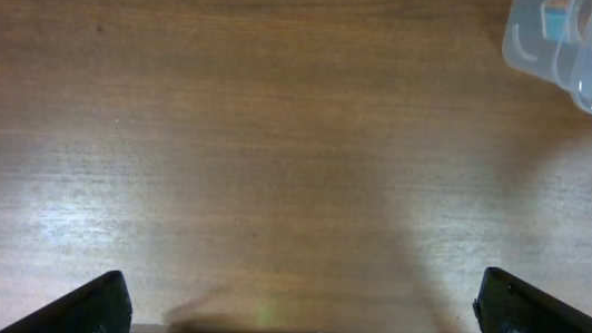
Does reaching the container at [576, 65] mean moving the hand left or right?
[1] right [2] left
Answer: 1
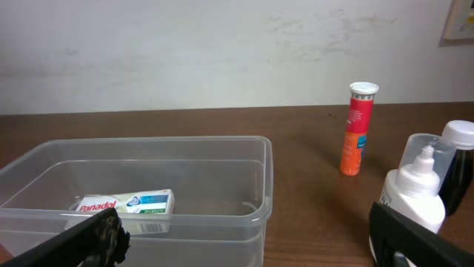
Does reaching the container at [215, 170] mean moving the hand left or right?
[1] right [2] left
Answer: 2
